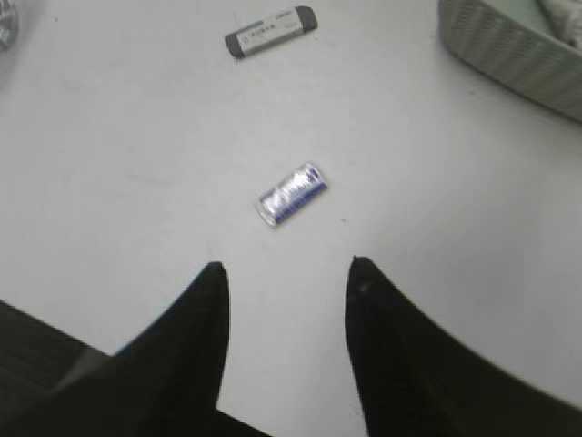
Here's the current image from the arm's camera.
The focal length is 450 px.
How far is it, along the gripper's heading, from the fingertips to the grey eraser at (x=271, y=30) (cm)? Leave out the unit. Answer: 23.0
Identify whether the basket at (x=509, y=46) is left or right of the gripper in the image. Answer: right
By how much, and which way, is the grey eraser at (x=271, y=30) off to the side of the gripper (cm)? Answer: 0.7 left
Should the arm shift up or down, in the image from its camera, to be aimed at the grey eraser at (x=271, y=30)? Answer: up
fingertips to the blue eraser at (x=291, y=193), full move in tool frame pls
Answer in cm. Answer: 0.5 right, 4.9 down, 18.2 forward
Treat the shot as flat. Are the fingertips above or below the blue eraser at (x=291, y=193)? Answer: below
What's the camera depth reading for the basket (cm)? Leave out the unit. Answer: 23.3
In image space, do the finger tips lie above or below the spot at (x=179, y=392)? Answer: above
